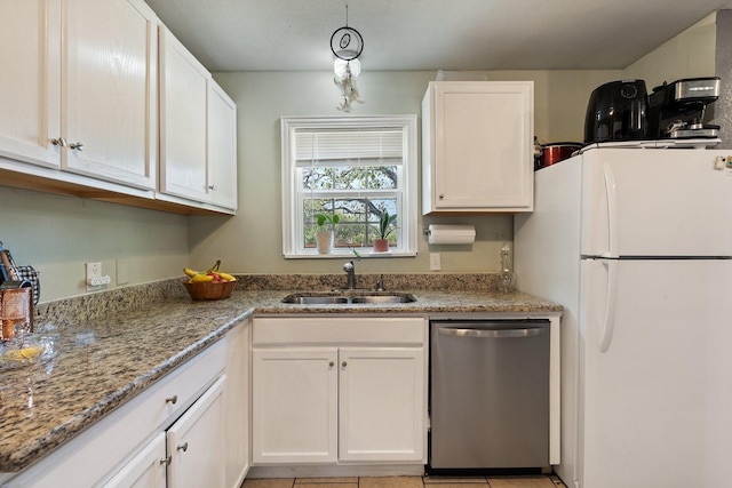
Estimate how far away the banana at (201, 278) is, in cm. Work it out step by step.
Opposite edges: (190, 278), (213, 277)
Actual size ~ 12.7 cm
Size in pixels = sqrt((213 - 190)**2 + (278 - 277)**2) = 23 px
Focal length ~ 360 px
Depth = focal length * actual size / size in pixels = 360 * 12.7 / 23 = 198.8 cm
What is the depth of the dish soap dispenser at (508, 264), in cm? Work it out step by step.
Opposite edges: (509, 242), (506, 292)
Actual size ~ 32.6 cm
Size in pixels = sqrt((509 - 506)**2 + (292 - 242)**2) = 50 px
Depth = focal length * actual size / size in pixels = 360 * 32.6 / 50 = 234.7 cm
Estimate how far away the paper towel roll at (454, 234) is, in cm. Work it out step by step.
Opposite edges: (427, 234), (476, 234)
Actual size ~ 31.5 cm
Size in pixels = 476 - 427 = 49 px
Depth = focal length * actual size / size in pixels = 360 * 31.5 / 49 = 231.4 cm
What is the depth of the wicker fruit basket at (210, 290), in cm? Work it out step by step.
Opposite edges: (183, 285), (235, 285)
Actual size ~ 29.0 cm
Size in pixels = 235 - 183 = 52 px
Depth = focal length * actual size / size in pixels = 360 * 29.0 / 52 = 200.8 cm
